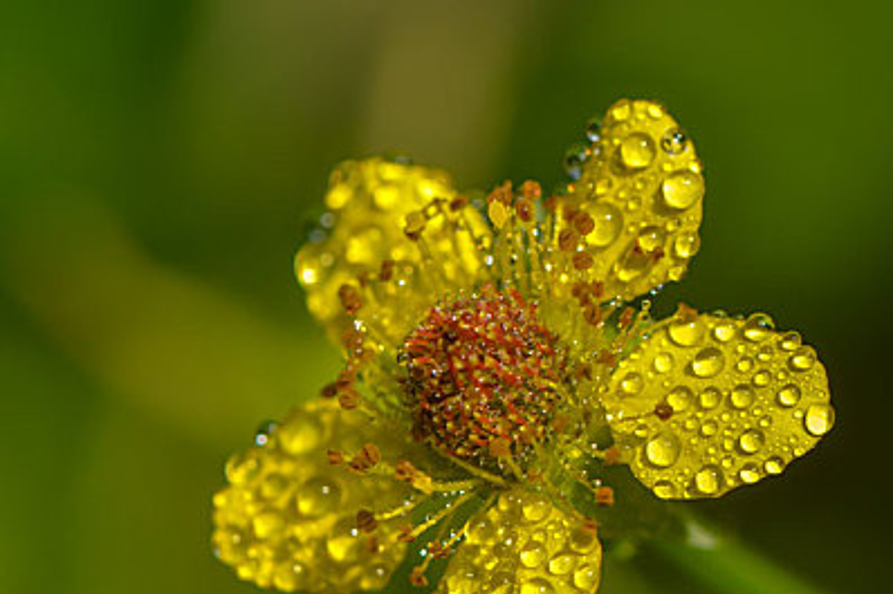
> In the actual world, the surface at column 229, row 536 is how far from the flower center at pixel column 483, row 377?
0.7 centimetres
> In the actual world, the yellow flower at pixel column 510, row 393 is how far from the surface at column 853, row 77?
1.8 centimetres
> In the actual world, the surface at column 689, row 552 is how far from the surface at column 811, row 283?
1.4 centimetres
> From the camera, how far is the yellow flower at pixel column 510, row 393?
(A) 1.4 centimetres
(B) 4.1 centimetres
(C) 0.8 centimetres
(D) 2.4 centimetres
B
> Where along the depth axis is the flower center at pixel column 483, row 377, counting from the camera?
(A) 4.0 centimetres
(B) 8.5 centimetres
A
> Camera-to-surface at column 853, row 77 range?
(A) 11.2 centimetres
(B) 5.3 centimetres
B
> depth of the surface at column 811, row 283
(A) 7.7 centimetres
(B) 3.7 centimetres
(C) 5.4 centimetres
C
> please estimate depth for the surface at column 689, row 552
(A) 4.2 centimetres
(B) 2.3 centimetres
A
